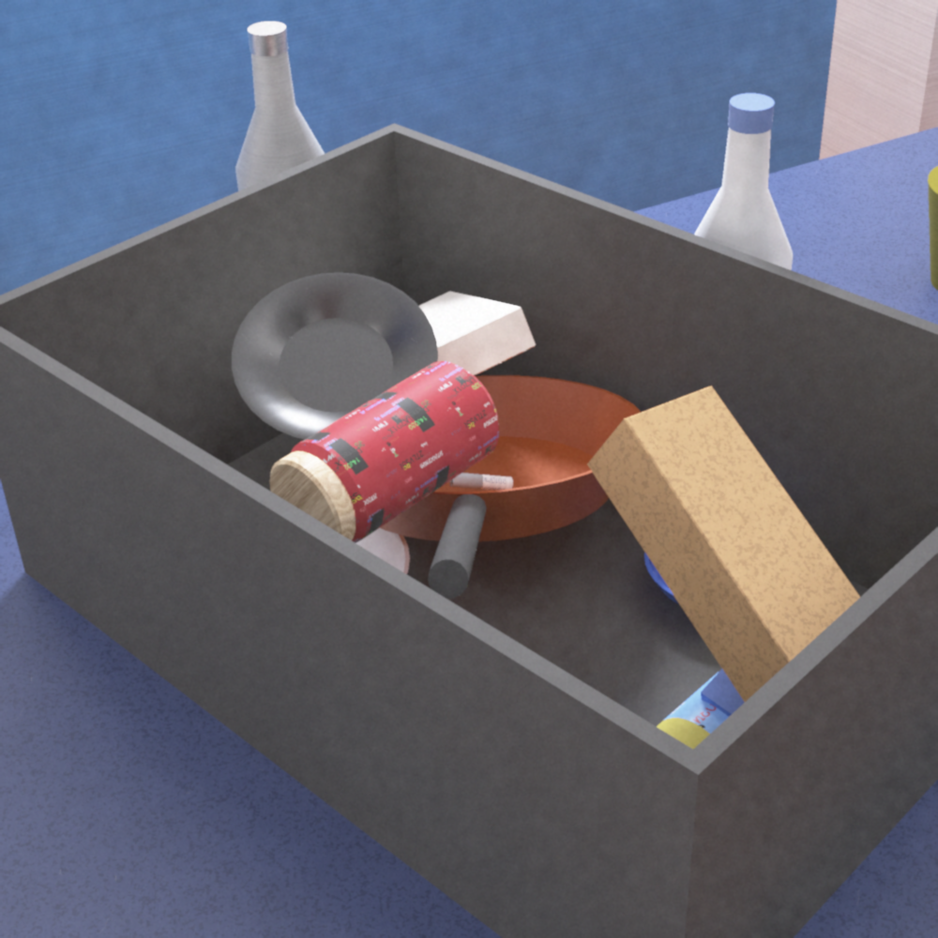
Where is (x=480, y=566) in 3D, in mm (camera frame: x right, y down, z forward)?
(9, 71, 1108)

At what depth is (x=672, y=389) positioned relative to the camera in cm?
112.2

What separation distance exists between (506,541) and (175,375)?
0.278m

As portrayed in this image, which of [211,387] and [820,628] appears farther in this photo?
[211,387]

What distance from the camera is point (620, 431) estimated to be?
87.4cm

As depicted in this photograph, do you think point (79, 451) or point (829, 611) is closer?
point (829, 611)

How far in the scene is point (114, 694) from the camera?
3.333 ft

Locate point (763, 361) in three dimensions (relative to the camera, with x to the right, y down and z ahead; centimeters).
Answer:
(20.3, -7.4, 104.6)

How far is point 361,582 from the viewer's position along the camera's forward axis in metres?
0.780

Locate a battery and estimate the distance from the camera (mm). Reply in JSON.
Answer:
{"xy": [482, 482], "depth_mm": 1067}

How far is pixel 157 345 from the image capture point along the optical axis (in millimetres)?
1117

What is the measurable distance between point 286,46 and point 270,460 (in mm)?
326

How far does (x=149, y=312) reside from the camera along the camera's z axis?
1.099 meters

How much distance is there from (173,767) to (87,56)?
0.759 metres

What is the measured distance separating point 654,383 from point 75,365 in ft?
1.380

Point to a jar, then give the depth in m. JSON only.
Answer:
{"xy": [390, 451], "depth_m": 0.916}

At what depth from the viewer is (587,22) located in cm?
166.6

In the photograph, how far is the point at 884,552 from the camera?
3.438 ft

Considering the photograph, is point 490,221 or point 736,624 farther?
point 490,221
